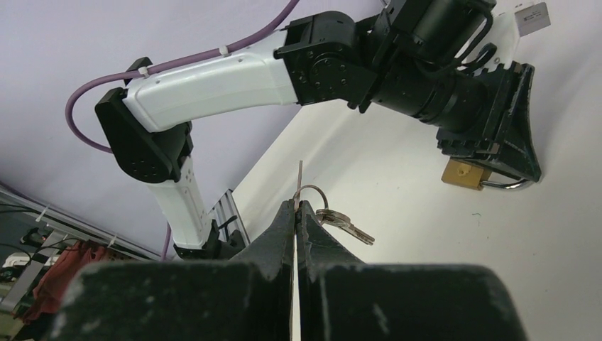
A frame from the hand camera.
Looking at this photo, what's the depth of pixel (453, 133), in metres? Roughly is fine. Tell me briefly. Pixel (453, 133) lies at roughly 0.32 m from the camera.
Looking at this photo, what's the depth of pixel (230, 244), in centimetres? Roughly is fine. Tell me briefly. From the lens, pixel (230, 244) is about 70 cm away.
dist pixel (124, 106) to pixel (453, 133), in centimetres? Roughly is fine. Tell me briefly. The Euclidean distance from pixel (124, 106) to pixel (453, 133) measures 35 cm.
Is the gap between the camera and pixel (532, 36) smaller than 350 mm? nope
